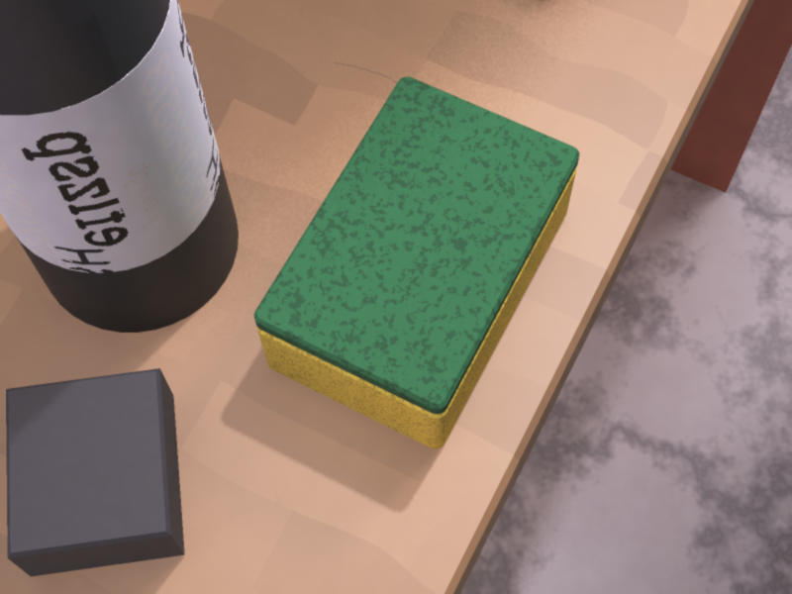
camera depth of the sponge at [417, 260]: 33.8 centimetres.
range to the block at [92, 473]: 32.7 centimetres.
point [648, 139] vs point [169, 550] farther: Point [648, 139].
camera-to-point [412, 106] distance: 35.8 centimetres.
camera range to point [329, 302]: 33.3 centimetres.
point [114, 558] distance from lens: 33.4 centimetres.
